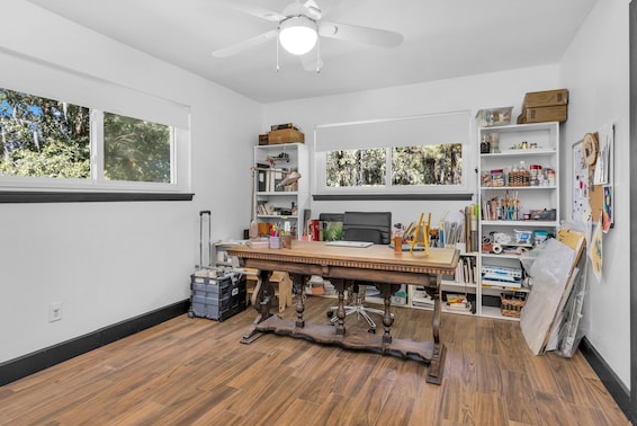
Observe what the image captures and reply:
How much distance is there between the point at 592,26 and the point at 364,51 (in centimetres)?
166

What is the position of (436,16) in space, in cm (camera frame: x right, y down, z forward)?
(85, -144, 261)

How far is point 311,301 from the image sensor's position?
414 centimetres

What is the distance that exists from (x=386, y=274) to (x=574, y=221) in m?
1.77

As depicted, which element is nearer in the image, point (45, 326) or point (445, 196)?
point (45, 326)

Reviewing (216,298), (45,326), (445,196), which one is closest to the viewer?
(45,326)

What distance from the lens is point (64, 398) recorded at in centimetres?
203

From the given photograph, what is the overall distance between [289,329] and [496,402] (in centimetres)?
154

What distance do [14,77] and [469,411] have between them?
3.48 meters

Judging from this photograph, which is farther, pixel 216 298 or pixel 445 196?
pixel 445 196

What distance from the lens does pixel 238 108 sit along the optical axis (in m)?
4.42

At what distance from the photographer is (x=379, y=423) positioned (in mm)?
1870

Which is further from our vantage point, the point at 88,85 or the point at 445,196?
the point at 445,196

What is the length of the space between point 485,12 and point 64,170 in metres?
3.34

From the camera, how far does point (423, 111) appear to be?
4132 millimetres

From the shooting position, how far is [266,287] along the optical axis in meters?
3.16

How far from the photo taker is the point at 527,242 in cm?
356

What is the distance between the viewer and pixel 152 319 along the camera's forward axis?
3.22 metres

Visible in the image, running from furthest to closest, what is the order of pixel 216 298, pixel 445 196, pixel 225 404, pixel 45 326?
pixel 445 196 → pixel 216 298 → pixel 45 326 → pixel 225 404

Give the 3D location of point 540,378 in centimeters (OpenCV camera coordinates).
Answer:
(145, 108, 238)

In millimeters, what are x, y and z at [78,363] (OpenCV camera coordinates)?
(-1731, 1080, 2475)

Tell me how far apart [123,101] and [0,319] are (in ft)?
6.07

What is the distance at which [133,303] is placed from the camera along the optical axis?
10.1 ft
